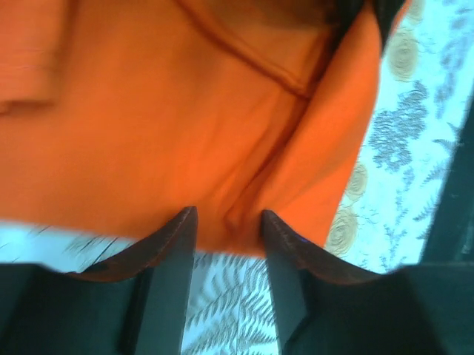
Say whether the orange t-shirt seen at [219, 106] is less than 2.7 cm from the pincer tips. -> no
